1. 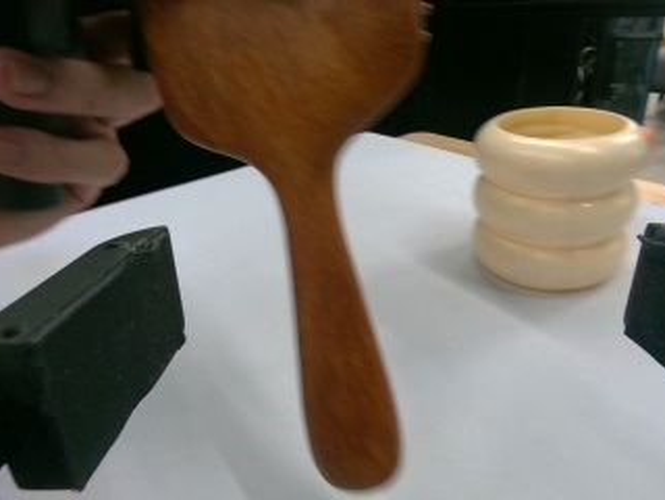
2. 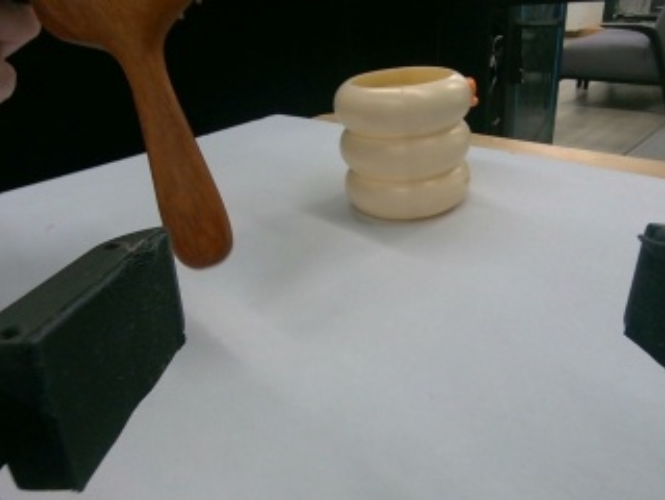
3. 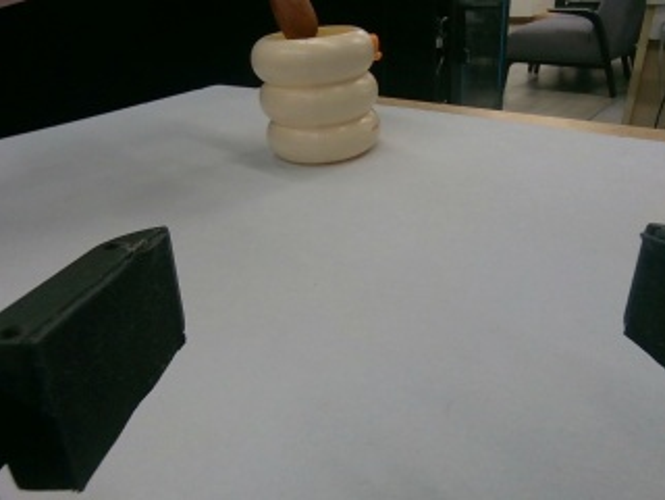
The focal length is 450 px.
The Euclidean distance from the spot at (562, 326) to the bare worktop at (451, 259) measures 2.8 inches.
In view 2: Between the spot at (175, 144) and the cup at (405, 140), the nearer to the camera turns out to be the spot at (175, 144).
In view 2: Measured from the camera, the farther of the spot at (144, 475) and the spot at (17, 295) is the spot at (17, 295).
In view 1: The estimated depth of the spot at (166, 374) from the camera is 10.4 inches.
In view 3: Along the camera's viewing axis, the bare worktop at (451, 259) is 9.7 inches out.
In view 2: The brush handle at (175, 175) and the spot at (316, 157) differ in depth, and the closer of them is the brush handle at (175, 175).
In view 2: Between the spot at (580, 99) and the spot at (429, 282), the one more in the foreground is the spot at (429, 282).
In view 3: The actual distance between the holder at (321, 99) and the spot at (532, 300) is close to 9.1 inches.
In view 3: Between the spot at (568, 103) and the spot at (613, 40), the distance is 19.8 inches.
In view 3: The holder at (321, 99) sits 14.1 inches from the camera.
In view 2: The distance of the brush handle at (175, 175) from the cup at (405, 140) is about 6.6 inches.
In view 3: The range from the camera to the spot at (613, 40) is 111.0 inches.
